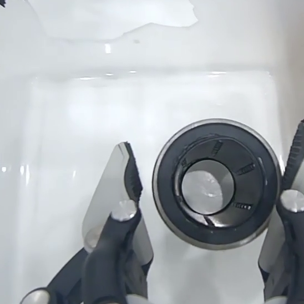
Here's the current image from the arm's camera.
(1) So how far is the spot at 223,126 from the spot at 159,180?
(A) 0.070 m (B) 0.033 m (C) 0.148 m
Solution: (B)
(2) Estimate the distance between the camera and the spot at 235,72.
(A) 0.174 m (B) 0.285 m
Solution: (A)
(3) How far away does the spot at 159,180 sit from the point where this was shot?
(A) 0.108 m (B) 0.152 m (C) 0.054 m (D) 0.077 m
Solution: (A)
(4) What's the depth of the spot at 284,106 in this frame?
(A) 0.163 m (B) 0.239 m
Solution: (A)
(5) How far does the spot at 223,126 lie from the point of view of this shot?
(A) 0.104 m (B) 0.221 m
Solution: (A)
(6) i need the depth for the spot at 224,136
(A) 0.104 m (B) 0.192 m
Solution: (A)
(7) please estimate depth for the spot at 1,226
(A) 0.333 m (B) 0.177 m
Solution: (B)
